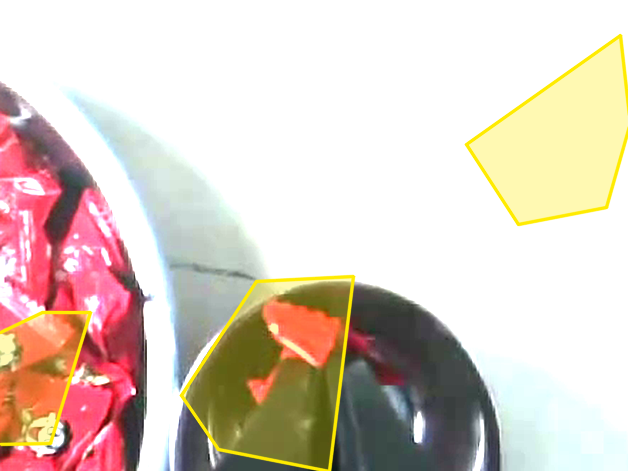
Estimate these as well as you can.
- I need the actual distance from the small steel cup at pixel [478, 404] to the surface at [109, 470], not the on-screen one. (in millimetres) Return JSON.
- {"result_mm": 103}
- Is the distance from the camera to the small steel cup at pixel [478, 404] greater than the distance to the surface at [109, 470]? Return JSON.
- {"result": false}
